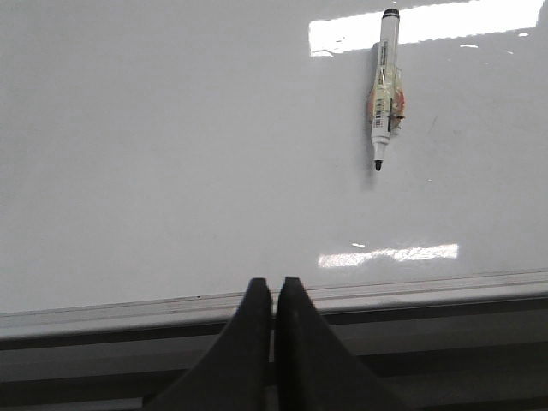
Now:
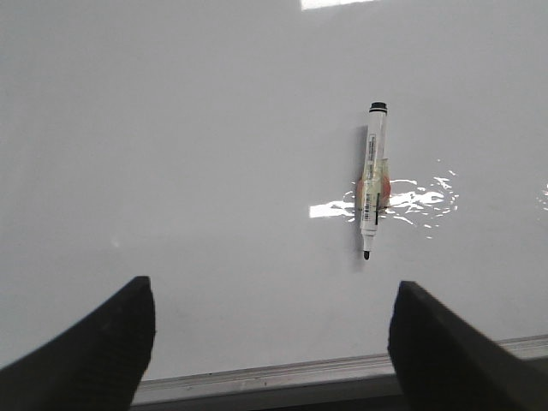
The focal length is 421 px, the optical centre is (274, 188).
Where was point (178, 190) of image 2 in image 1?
[177, 103]
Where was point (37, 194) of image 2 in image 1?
[29, 104]
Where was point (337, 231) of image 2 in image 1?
[345, 147]
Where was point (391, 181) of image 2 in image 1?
[405, 98]
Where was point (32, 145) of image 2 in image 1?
[31, 58]
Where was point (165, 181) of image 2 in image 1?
[164, 94]
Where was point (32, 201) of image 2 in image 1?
[24, 111]
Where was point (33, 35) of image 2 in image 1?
out of view
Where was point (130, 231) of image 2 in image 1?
[123, 143]
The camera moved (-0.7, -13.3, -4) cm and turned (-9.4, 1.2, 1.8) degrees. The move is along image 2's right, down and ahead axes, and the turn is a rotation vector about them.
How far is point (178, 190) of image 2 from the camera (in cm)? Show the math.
Same point in image 1: (177, 103)
Lens distortion: small
With the camera's turn undone = (177, 103) rotated by (9.4, -1.2, -1.8) degrees = (159, 31)
Disparity in y = 31 - 190 = -159 px
Pixels from centre = 31 - 188 = -157 px
Depth = (focal length * move down - pixels from centre * move ahead) / disparity = (421 * (-13.3) - (-157) * (-4)) / (-159) = (-5599.3 - 628) / (-159) = -6227.3 / (-159) = 39.2 cm
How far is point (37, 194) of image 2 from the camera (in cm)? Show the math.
Same point in image 1: (29, 104)
Lens distortion: small
With the camera's turn undone = (29, 104) rotated by (9.4, -1.2, -1.8) degrees = (1, 36)
Disparity in y = 36 - 194 = -158 px
Pixels from centre = 36 - 188 = -152 px
Depth = (focal length * move down - pixels from centre * move ahead) / disparity = (421 * (-13.3) - (-152) * (-4)) / (-158) = (-5599.3 - 608) / (-158) = -6207.3 / (-158) = 39.3 cm
